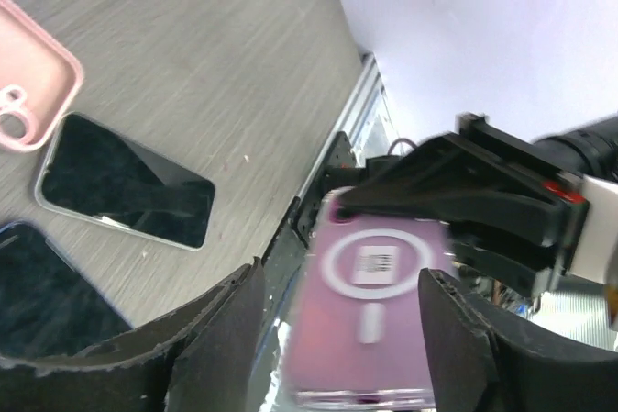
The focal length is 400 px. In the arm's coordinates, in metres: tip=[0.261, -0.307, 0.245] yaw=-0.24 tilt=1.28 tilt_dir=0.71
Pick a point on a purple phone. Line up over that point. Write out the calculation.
Purple phone: at (355, 362)
Going straight down, the gripper lands at: (30, 252)
Offset right in the picture ≈ 0.007 m
Offset up in the picture ≈ -0.037 m
Picture right, in the arm's axes = (cos(yaw), sin(yaw)) = (cos(-0.24), sin(-0.24)) = (0.971, -0.238)
Picture up, in the arm's axes = (-sin(yaw), cos(yaw)) = (0.238, 0.971)
Move = offset right · picture right + offset up · picture up = 0.007 · (0.971, -0.238) + (-0.037) · (0.238, 0.971) = (-0.002, -0.038) m
Target = tip + move = (0.261, -0.307) + (-0.002, -0.038) = (0.259, -0.345) m
Distance to move = √((-0.002)² + (-0.038)²) = 0.038 m
Lined up before the move (within 0.02 m)? 0.038 ≥ 0.02, so no
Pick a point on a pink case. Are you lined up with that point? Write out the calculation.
Pink case: at (23, 73)
Going straight down, the gripper lands at: (30, 252)
Offset right in the picture ≈ -0.007 m
Offset up in the picture ≈ 0.113 m
Picture right, in the arm's axes = (cos(yaw), sin(yaw)) = (cos(-0.24), sin(-0.24)) = (0.971, -0.238)
Picture up, in the arm's axes = (-sin(yaw), cos(yaw)) = (0.238, 0.971)
Move = offset right · picture right + offset up · picture up = -0.007 · (0.971, -0.238) + 0.113 · (0.238, 0.971) = (0.020, 0.111) m
Target = tip + move = (0.261, -0.307) + (0.020, 0.111) = (0.281, -0.196) m
Distance to move = √(0.020² + 0.111²) = 0.113 m
Lined up (within 0.02 m)? 0.113 ≥ 0.02, so no
